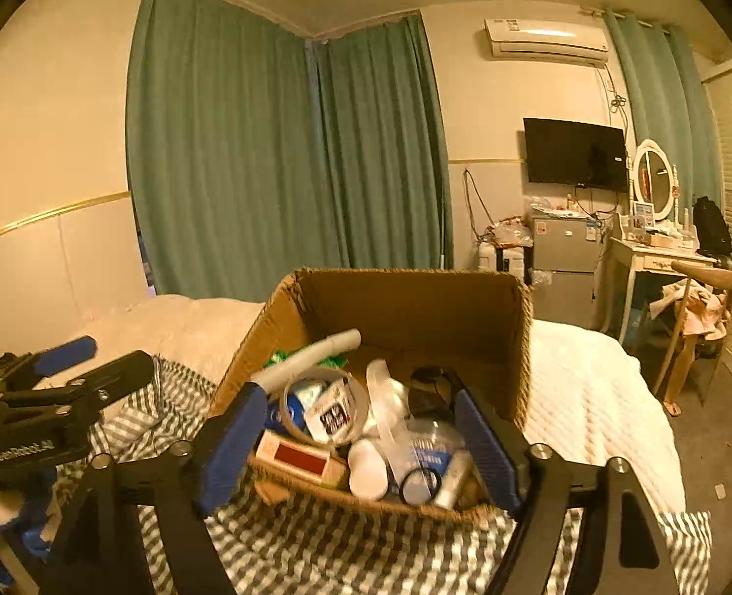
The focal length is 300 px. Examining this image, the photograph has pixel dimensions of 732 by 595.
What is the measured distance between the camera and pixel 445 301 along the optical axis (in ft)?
1.10

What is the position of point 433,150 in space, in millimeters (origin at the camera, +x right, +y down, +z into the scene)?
(471, -1028, 1921)

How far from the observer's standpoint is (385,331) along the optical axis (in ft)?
1.33

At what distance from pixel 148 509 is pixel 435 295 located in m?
0.47

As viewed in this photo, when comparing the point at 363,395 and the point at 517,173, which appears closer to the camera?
the point at 363,395

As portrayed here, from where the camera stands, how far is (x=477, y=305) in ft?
1.07

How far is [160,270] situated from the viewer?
1083mm

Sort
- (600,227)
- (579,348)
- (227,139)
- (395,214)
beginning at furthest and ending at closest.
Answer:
(395,214), (600,227), (227,139), (579,348)

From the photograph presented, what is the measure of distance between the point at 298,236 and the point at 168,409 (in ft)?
5.63

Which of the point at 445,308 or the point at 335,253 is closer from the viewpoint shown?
the point at 445,308

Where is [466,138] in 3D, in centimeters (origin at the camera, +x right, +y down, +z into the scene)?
(68.3, -108.0, 178.1)

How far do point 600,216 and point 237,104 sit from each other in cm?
231.6

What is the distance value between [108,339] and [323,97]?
90.42 inches

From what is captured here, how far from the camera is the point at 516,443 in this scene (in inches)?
3.10

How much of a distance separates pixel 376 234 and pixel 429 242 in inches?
16.40

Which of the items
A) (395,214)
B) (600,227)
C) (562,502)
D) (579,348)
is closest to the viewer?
(562,502)

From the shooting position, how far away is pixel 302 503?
294 mm

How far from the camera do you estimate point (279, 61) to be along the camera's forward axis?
5.250 feet

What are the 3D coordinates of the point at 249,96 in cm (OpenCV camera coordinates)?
(-68.3, -119.6, 141.3)

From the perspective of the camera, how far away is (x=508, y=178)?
1.74 m

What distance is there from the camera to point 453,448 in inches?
9.85

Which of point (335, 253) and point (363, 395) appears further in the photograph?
point (335, 253)

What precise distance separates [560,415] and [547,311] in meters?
1.49
